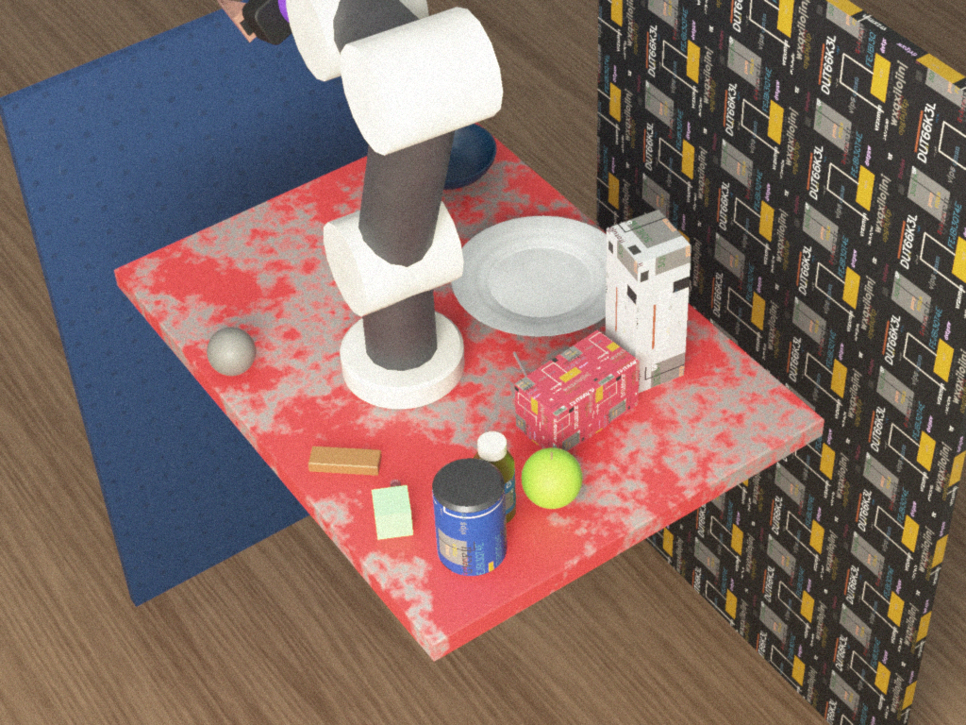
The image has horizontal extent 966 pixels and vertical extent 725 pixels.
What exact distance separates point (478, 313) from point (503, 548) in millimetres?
367

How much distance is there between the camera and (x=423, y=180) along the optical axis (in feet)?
6.140

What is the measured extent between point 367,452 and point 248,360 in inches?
7.69

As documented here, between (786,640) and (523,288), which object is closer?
(523,288)

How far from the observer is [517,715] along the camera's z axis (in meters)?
2.961

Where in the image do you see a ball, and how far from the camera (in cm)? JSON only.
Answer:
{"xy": [231, 351], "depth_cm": 215.3}

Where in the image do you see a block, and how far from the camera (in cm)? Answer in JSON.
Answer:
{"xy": [392, 512], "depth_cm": 198.6}

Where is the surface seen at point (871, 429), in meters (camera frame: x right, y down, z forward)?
(0.510, 0.089, 2.472)

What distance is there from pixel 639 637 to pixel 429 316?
111.8 centimetres

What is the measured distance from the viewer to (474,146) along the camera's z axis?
2.458 m

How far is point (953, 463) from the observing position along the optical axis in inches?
92.45

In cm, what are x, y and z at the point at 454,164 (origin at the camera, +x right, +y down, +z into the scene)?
(-3.7, -25.7, 244.9)

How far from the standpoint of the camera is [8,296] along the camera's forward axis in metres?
3.701

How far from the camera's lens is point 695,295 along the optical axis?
106.45 inches

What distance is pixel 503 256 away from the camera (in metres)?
2.317

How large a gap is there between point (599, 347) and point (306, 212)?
19.47 inches

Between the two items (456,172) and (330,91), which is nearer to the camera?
(456,172)

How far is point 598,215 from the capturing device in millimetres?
2846

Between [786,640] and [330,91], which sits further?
[786,640]
